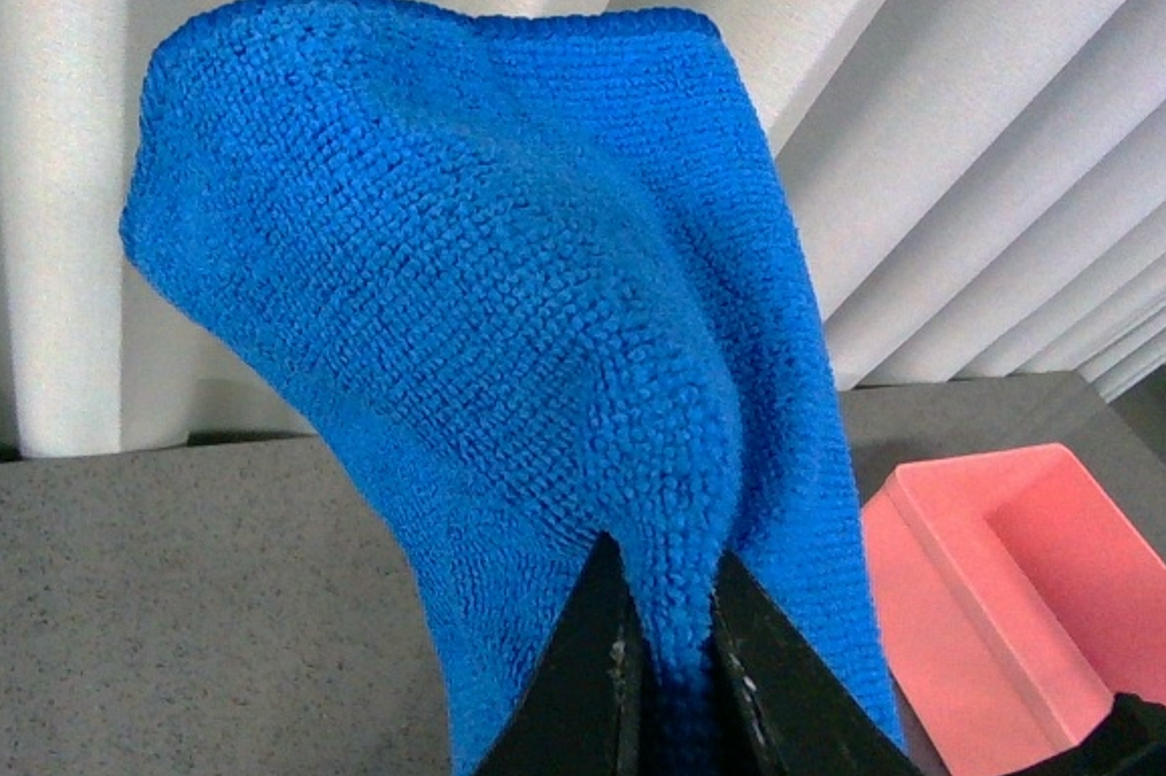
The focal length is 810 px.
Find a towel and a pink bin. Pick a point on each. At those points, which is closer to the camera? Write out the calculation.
Towel: at (517, 331), depth ≈ 9.6 cm
Pink bin: at (1021, 603), depth ≈ 71.2 cm
Comparison: 9.6 < 71.2
Answer: towel
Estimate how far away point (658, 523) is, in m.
0.08
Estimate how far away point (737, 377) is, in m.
0.12
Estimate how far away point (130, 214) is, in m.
0.13
